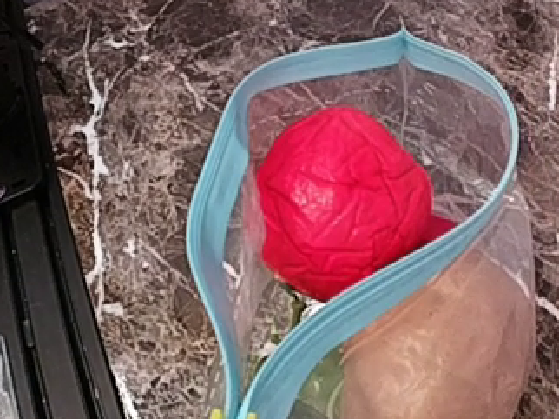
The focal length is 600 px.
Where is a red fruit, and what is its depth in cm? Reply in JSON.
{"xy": [346, 199], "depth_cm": 18.6}
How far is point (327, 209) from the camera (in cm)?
18.6
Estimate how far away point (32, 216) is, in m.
0.389
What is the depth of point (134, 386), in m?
0.307
